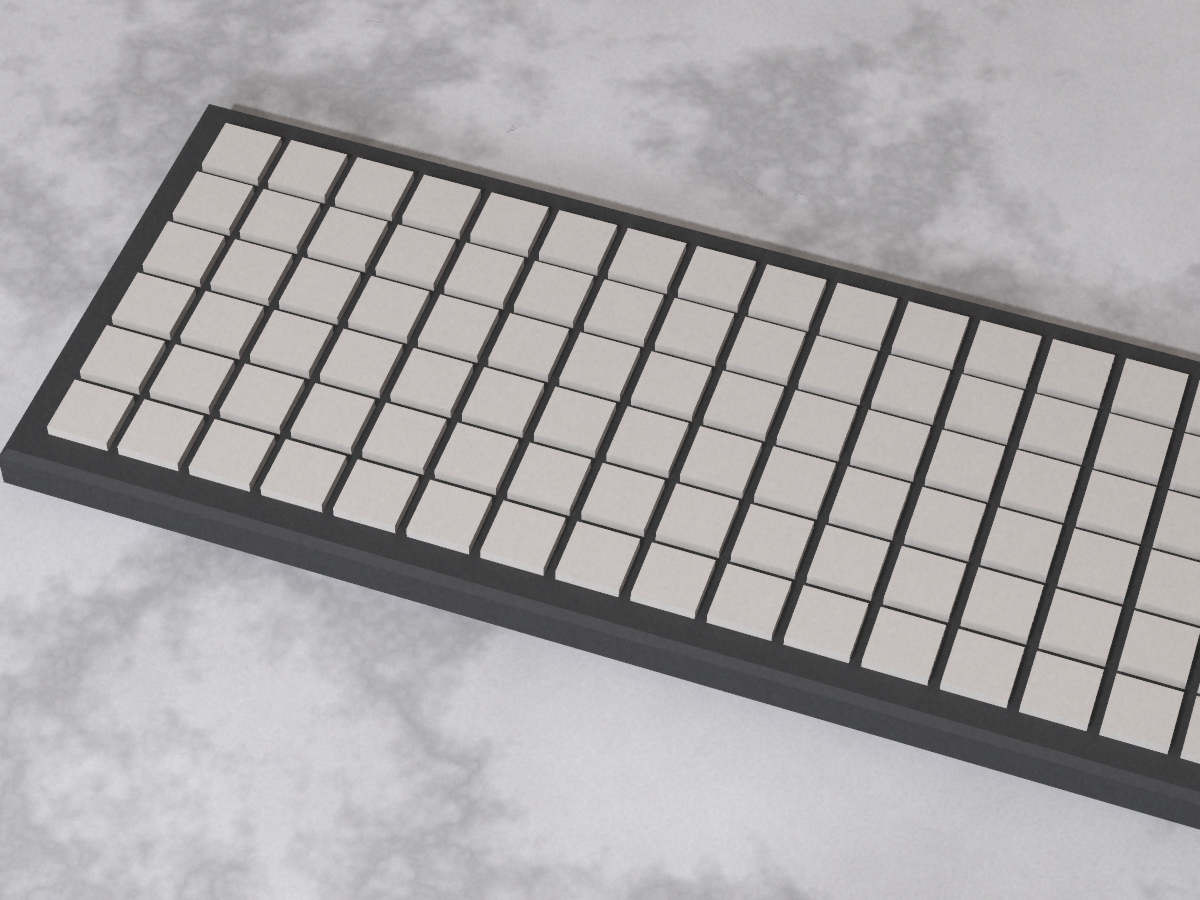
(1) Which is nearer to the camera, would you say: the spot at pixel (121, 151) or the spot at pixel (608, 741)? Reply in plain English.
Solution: The nearer to the camera, of the spot at pixel (121, 151) and the spot at pixel (608, 741), is the spot at pixel (608, 741).
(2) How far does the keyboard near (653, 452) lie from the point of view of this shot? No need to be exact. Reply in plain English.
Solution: Along the camera's viewing axis, the keyboard near (653, 452) is 0.74 meters out.
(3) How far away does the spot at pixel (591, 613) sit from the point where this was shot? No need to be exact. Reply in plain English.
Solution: The camera is separated from the spot at pixel (591, 613) by 0.71 meters.
